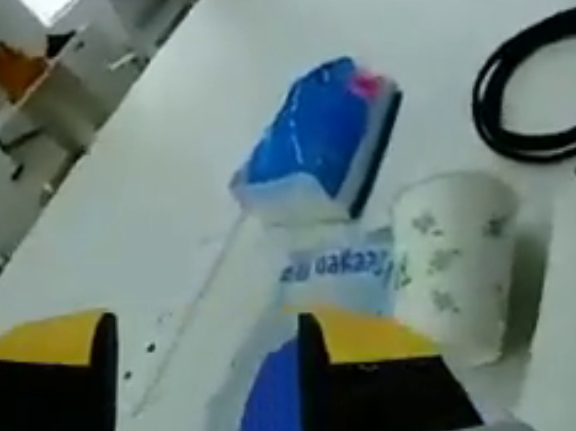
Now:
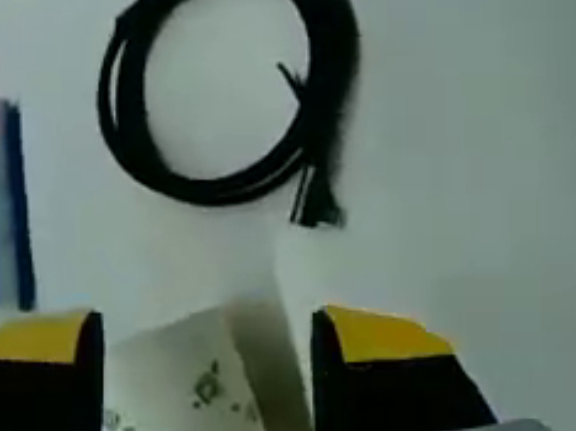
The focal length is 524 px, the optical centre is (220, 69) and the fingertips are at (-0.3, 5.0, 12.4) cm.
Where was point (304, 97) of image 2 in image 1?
out of view
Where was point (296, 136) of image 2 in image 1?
out of view
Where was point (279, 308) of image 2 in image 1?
[549, 227]
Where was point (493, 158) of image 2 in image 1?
out of view
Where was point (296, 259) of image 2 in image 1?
[569, 200]
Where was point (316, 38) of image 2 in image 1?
out of view
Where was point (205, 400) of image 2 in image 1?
[491, 232]
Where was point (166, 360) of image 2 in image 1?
[476, 199]
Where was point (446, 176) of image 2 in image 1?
out of view
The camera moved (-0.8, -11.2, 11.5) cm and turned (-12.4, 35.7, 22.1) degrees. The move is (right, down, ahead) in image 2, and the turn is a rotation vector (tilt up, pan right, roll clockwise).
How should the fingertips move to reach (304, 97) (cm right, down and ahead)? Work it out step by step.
Match in image 1: out of view, so can't triangulate
Depth by eye ≈ 21.1 cm
Right of the camera = (x - centre x) × depth / focal length = (304 - 220) × 21.1 / 524 = 3.4 cm
Down from the camera = (y - centre y) × depth / focal length = (97 - 69) × 21.1 / 524 = 1.1 cm
From the fingertips = (right, down, depth) - fingertips = (3.4, 1.1, 21.1) - (-0.3, 5.0, 12.4) = (3.7, -3.9, 8.7) cm
Would closing now pinch that exact spot? no
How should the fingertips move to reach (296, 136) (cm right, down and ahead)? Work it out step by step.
Match in image 1: out of view, so can't triangulate
Depth by eye ≈ 20.9 cm
Right of the camera = (x - centre x) × depth / focal length = (296 - 220) × 20.9 / 524 = 3.0 cm
Down from the camera = (y - centre y) × depth / focal length = (136 - 69) × 20.9 / 524 = 2.7 cm
From the fingertips = (right, down, depth) - fingertips = (3.0, 2.7, 20.9) - (-0.3, 5.0, 12.4) = (3.3, -2.3, 8.5) cm
Would closing now pinch that exact spot? no
